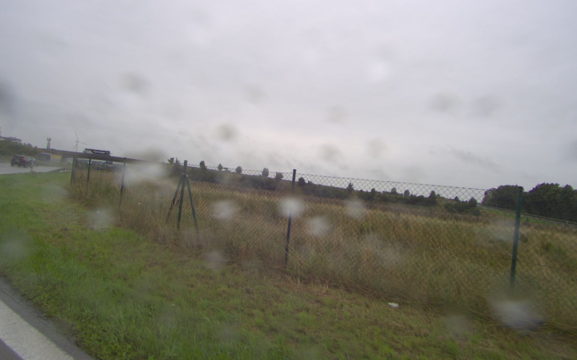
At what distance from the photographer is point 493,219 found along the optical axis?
37.9 m

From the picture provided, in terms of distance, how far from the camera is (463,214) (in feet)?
127

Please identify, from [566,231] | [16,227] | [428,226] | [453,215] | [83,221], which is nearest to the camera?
[16,227]

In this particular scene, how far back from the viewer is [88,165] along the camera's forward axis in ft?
39.2

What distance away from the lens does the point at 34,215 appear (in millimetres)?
8472

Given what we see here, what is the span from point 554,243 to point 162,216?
34.0 metres

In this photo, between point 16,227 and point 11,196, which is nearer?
point 16,227

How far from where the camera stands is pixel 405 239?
28.1 metres

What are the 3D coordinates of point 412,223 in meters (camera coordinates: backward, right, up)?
(-30.26, 11.37, -3.86)

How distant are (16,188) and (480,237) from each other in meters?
33.2

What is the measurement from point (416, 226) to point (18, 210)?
1130 inches

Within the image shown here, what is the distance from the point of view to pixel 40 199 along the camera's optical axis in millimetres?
11904

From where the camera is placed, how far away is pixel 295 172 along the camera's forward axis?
5467mm

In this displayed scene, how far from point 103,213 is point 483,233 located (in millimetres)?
31084

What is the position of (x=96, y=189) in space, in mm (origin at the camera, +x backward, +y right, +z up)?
(-10825, -6477, -308)

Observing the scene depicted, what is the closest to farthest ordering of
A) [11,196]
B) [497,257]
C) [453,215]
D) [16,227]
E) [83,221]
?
[16,227]
[83,221]
[11,196]
[497,257]
[453,215]

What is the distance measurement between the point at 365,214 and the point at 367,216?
420mm

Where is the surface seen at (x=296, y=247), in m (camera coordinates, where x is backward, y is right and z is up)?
(-6.78, 0.15, -1.35)

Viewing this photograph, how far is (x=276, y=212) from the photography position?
101 ft

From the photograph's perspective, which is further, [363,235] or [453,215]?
[453,215]

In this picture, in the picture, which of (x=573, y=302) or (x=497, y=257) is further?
(x=497, y=257)

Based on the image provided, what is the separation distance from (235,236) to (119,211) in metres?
4.79

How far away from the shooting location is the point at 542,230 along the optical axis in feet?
124
